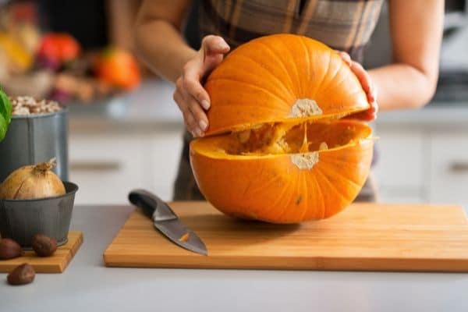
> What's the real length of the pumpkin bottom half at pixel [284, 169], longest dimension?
0.8 feet
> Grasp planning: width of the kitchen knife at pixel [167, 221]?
0.1 feet
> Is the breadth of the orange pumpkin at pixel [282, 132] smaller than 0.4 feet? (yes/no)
no
